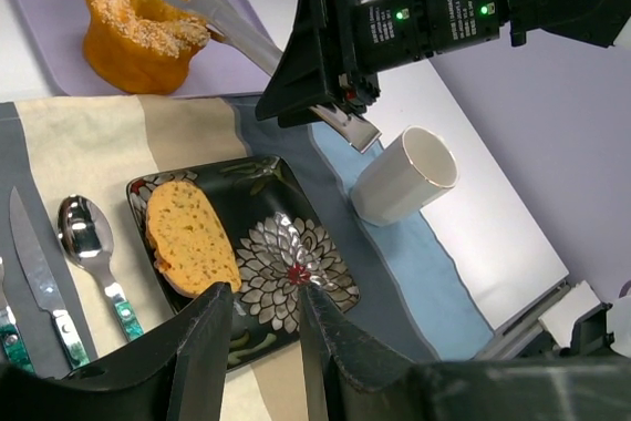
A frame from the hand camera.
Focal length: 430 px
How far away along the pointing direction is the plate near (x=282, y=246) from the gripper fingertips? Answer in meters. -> 0.200 meters.
